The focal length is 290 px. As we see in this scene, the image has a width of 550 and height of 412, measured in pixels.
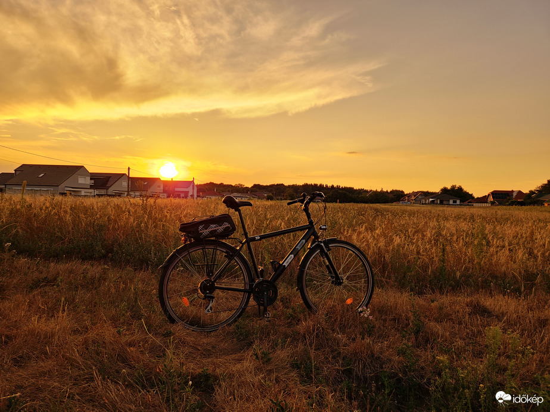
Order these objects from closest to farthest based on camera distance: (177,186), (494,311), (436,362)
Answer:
(436,362) → (494,311) → (177,186)

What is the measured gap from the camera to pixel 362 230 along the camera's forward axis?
7039mm

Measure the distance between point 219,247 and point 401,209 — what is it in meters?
26.1

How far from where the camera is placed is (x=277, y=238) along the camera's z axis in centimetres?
639

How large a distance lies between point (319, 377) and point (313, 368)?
0.26ft

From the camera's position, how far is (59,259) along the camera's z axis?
19.3 ft

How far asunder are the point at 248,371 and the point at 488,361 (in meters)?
2.16

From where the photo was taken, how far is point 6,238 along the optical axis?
6160 mm

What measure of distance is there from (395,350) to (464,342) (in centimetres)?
86

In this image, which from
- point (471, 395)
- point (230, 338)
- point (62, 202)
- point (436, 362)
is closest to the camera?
point (471, 395)

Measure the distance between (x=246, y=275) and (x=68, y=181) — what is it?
67196 millimetres

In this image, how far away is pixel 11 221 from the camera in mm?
6902

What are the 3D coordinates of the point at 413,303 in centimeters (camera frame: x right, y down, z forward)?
(183, 130, 386)

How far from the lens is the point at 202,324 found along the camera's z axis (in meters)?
3.65

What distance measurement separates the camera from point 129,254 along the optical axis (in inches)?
237

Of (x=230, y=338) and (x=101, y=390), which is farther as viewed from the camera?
(x=230, y=338)

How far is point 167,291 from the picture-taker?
361 cm

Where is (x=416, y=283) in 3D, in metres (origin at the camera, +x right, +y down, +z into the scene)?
(2.48, 1.37, 5.14)

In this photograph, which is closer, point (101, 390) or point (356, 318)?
point (101, 390)

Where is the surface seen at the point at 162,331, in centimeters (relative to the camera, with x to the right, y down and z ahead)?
(-127, 143, 331)

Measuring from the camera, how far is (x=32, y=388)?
2.35 meters

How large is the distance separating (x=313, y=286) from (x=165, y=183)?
78763 millimetres

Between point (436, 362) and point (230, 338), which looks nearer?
point (436, 362)
